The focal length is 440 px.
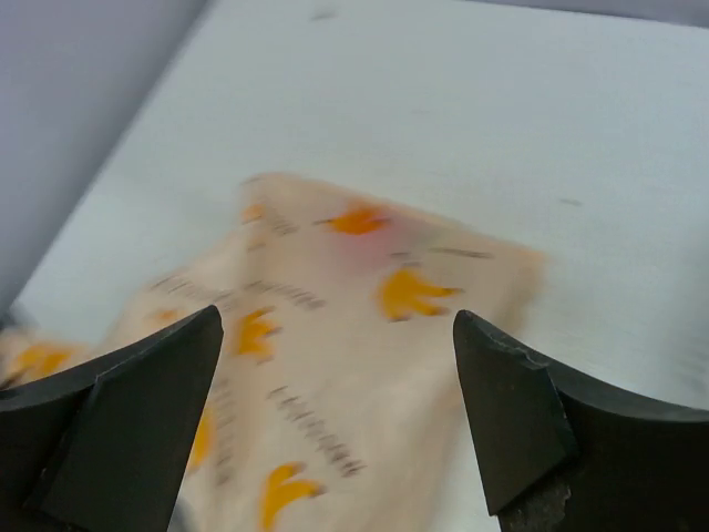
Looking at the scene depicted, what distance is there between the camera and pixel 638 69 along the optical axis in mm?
448

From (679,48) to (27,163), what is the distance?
0.898 meters

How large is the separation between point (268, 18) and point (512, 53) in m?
0.440

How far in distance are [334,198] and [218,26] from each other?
58.6 centimetres

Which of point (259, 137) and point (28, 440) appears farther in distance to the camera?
point (259, 137)

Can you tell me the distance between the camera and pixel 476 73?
52.7 cm

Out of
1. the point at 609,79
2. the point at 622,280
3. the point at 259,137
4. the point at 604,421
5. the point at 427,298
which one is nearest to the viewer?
the point at 604,421

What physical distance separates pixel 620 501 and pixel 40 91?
861mm

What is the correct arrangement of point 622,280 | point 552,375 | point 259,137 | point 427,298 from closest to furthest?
point 552,375 < point 427,298 < point 622,280 < point 259,137

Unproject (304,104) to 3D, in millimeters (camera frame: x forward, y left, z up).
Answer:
(629, 74, 244)

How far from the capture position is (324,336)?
13.53 inches

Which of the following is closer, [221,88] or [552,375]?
[552,375]

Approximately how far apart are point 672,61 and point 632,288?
247 mm

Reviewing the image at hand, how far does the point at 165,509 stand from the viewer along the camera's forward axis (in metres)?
0.109

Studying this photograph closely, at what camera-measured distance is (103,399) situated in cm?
8.2

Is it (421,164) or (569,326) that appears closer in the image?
(569,326)

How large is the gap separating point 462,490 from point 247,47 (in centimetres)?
73.3

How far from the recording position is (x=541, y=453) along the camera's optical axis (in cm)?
8.3

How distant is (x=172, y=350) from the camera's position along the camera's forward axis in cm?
11.2

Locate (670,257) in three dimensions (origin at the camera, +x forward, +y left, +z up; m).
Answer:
(0.378, -0.279, 0.013)

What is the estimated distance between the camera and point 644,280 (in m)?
0.381

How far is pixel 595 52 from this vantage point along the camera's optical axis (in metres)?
0.474

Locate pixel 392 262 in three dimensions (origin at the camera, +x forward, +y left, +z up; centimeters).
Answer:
(36.1, -3.1, 0.9)
